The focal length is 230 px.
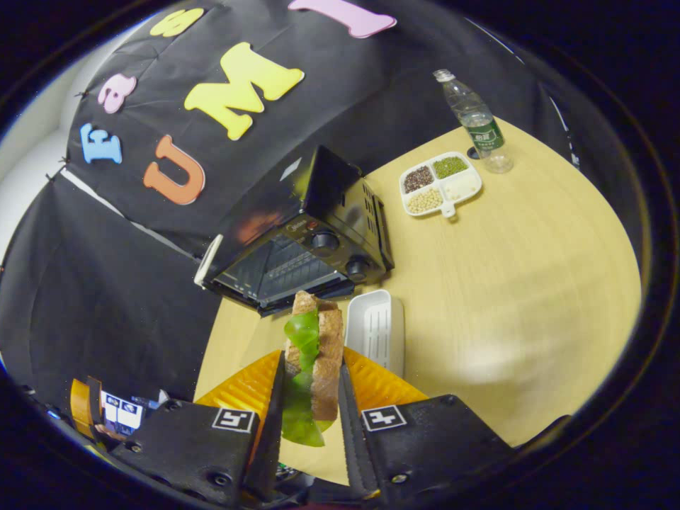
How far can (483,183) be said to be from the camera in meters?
0.325

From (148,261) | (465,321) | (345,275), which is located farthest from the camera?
(148,261)

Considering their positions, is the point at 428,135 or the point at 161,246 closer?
the point at 428,135

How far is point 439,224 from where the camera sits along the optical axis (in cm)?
35.7

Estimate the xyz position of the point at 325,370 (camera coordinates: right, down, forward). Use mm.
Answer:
(-5, 69, 107)

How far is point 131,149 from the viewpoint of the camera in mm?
536

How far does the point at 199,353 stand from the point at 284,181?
1.248m

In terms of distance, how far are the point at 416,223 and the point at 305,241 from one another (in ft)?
0.690

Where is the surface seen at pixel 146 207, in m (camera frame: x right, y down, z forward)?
(-0.887, -0.268, 0.766)

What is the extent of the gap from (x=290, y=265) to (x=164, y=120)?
2.524 feet

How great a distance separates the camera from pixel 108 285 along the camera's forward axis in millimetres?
777

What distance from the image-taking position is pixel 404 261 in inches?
14.57

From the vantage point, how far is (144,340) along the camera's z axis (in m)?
0.808

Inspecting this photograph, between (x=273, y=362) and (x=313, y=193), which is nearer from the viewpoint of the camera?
(x=273, y=362)

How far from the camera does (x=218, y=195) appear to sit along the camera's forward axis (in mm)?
786

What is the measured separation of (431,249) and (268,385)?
32.0 centimetres

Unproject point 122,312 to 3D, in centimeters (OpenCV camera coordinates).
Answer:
(-116.7, 36.1, 77.9)

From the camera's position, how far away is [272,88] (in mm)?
471

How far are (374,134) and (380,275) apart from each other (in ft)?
1.628

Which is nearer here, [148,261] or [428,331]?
[428,331]

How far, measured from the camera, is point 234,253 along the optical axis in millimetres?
353

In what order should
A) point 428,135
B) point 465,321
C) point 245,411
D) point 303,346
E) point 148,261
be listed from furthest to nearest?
point 148,261, point 428,135, point 465,321, point 303,346, point 245,411

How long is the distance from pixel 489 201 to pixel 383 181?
298mm
